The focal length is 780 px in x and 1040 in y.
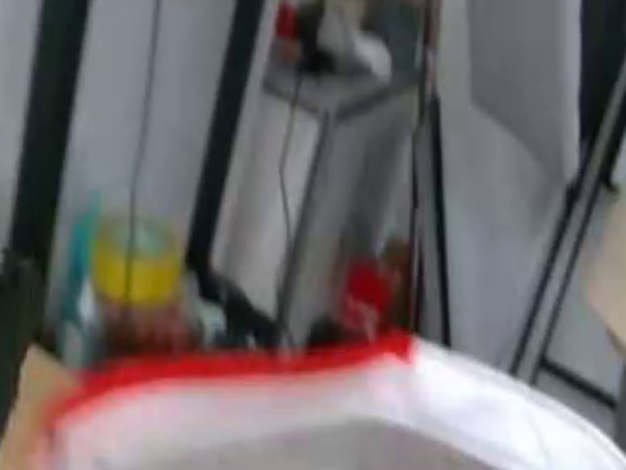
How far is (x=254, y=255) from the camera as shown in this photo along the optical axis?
5.944ft

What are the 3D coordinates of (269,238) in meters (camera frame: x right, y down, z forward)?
(-0.102, 0.007, 1.799)

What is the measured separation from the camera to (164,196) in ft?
4.38

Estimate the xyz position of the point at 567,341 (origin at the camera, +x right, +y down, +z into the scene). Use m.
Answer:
(0.866, 0.274, 2.644)

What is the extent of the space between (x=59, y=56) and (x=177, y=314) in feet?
1.05

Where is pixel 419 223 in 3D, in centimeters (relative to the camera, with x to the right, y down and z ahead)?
(35.0, -2.6, 257.5)

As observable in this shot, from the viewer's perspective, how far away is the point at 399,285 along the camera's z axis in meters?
2.65

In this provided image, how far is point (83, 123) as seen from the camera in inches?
41.27

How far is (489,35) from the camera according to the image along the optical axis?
5.795ft

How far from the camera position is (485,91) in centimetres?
183.9

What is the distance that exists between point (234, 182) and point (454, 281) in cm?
143.0

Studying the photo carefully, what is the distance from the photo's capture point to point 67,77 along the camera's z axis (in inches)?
35.15

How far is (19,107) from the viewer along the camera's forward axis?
3.117ft

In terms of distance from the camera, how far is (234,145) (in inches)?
57.12

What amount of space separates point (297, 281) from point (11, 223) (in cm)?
102.0

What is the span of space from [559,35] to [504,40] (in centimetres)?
22.4

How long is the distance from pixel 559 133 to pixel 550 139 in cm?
3.2
